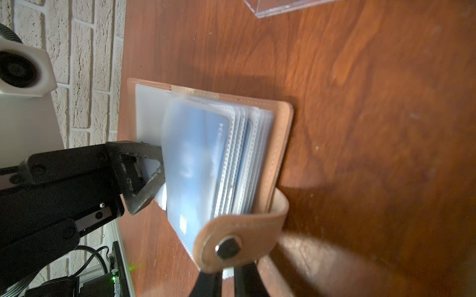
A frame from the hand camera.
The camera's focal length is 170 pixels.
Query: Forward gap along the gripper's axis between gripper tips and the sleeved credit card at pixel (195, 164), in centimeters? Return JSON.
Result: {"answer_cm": 1.8}
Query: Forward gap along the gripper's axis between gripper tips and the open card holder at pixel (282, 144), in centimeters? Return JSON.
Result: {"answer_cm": 1.1}
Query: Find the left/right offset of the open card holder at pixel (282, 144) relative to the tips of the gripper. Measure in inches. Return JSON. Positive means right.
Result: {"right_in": 1.0}
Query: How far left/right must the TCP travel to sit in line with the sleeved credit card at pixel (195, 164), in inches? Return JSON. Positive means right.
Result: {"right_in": -0.8}
